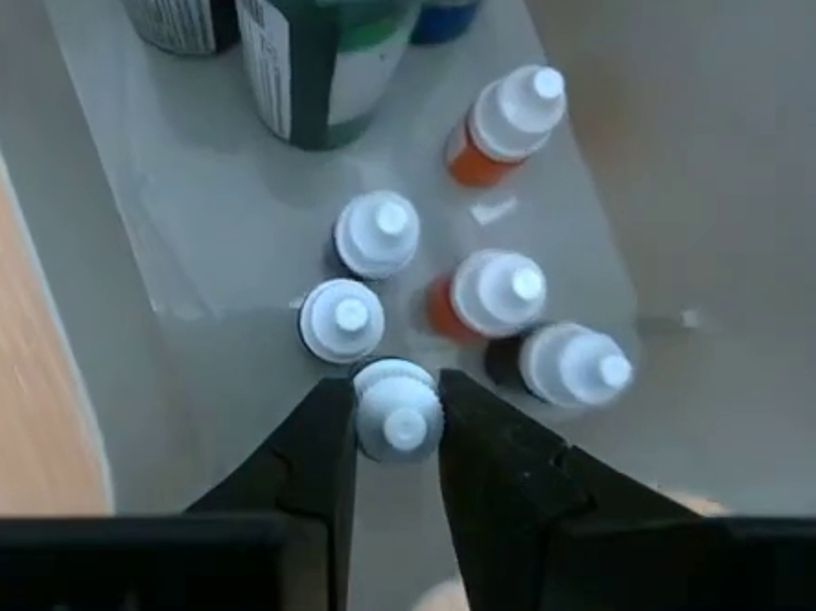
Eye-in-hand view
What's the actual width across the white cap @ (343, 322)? About 1.8 centimeters.
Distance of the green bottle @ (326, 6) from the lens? Somewhere near 9.5 centimeters.
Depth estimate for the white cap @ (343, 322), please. 12.0 centimeters, roughly.
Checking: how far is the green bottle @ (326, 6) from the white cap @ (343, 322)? ~5.8 centimeters
